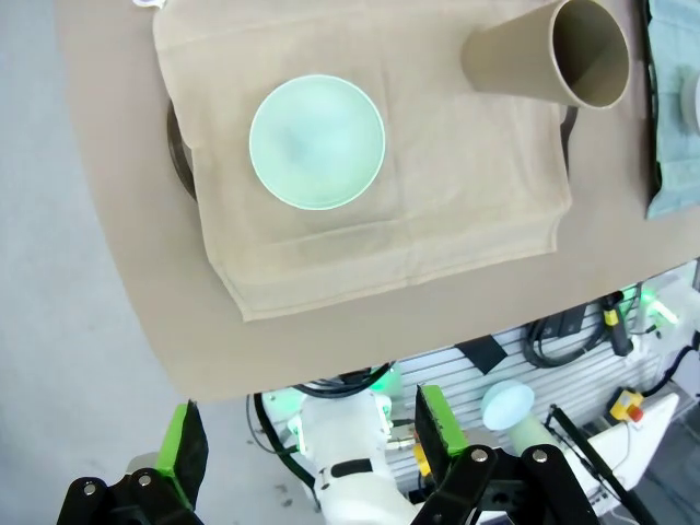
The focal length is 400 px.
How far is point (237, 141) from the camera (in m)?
0.35
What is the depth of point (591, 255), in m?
0.48
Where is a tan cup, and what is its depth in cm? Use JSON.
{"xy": [552, 54], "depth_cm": 20.7}
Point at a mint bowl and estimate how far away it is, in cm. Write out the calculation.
Pixel: (317, 141)
Opposite edges: (248, 142), (384, 142)
Size in pixels = 384 − 248 = 136 px
True size ≈ 11.6 cm
Distance = focal length × true size ÷ size in pixels = 400 × 11.6 ÷ 136 = 34.1 cm
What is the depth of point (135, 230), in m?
0.38
